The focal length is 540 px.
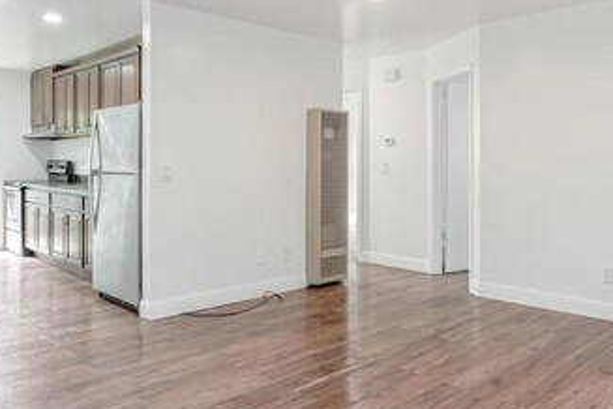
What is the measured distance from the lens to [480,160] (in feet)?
16.4

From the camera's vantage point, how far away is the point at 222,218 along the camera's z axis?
186 inches

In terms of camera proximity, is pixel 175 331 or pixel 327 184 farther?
pixel 327 184

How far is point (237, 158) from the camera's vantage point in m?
4.79

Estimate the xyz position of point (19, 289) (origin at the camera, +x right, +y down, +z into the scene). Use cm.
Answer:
(-276, 80, 525)

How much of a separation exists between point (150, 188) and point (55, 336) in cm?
124

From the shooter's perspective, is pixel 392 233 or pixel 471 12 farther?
pixel 392 233

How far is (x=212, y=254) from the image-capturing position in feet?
15.4

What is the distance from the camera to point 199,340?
3.81 m

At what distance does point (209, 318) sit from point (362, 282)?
6.04 ft

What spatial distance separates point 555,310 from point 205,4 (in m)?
3.80

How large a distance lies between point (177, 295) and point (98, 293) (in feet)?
3.58

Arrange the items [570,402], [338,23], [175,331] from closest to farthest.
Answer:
[570,402], [175,331], [338,23]

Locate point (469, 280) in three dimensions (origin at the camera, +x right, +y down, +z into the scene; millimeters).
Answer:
(1603, 723, 5408)

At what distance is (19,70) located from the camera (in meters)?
7.47

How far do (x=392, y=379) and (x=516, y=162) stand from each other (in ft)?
8.23

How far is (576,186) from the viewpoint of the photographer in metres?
4.42

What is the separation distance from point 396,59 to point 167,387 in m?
4.48

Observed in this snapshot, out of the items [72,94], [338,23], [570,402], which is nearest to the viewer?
[570,402]

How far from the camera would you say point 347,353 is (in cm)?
356

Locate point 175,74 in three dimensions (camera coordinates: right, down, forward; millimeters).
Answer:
(-1070, -1074, 4311)

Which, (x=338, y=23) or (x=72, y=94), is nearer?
(x=338, y=23)

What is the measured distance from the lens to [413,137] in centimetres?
601
